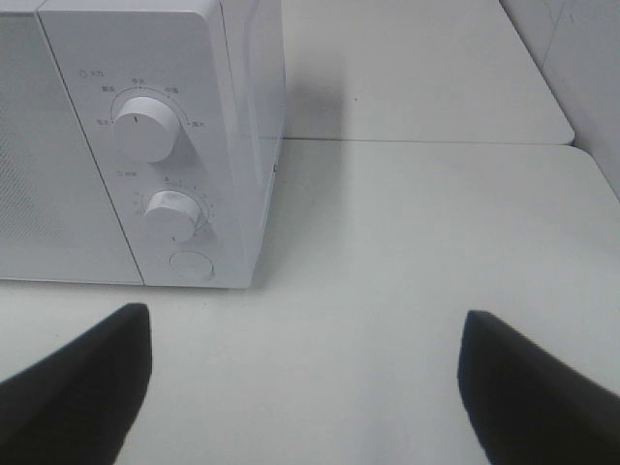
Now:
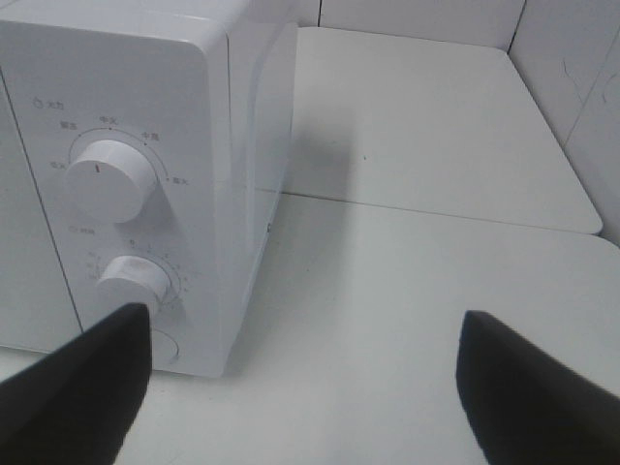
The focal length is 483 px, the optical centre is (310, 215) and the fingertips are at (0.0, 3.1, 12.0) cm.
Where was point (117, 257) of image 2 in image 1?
[157, 193]
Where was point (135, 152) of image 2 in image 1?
[161, 104]
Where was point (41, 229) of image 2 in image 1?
[94, 177]
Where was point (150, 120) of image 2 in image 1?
[170, 78]
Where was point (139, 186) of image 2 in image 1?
[169, 130]
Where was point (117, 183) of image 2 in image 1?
[152, 129]
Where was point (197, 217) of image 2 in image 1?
[214, 152]
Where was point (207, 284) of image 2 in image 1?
[229, 208]
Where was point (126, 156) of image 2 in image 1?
[156, 107]
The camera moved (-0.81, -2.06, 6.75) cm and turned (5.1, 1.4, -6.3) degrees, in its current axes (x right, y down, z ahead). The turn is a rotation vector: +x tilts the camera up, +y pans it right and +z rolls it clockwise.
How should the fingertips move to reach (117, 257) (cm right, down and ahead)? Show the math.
In image 1: (157, 193)
Lens distortion: small
Corrected for the turn = (157, 193) rotated by (-5.1, -1.4, 6.3) degrees = (145, 219)
Shift in y = 219 - 257 = -38 px
Pixels from centre = 219 - 215 = 4 px
Depth = (focal length * move down - pixels from centre * move ahead) / shift = (483 * (-2.06) - 4 * 6.75) / (-38) = (-994.98 - 27) / (-38) = -1021.98 / (-38) = 26.9 cm
Right of the camera = (x - centre x) * depth / focal length = (117 - 310) * 26.9 / 483 = -10.7 cm
Down from the camera = (y - centre y) * depth / focal length = (257 - 215) * 26.9 / 483 = 2.3 cm
From the fingertips = (right, down, depth) - fingertips = (-10.7, 2.3, 26.9) - (0.0, 3.1, 12.0) = (-10.7, -0.8, 14.9) cm
If I closed now, would that point be between the fingertips? no
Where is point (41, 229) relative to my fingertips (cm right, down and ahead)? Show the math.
In image 1: (94, 177)
Lens distortion: small
Corrected for the turn = (94, 177) rotated by (-5.1, -1.4, 6.3) degrees = (84, 196)
Shift in x = 84 - 41 = 43 px
Pixels from centre = 84 - 310 = -226 px
Depth = (focal length * move right - pixels from centre * move ahead) / shift = (483 * (-0.81) - (-226) * 6.75) / 43 = (-391.23 - (-1525.5)) / 43 = 1134.27 / 43 = 26.4 cm
Right of the camera ≈ -14.5 cm
Down from the camera ≈ 0.7 cm
From the fingertips = (right, down, depth) - fingertips = (-14.5, 0.7, 26.4) - (0.0, 3.1, 12.0) = (-14.5, -2.4, 14.4) cm
If I closed now, would that point be between the fingertips? no
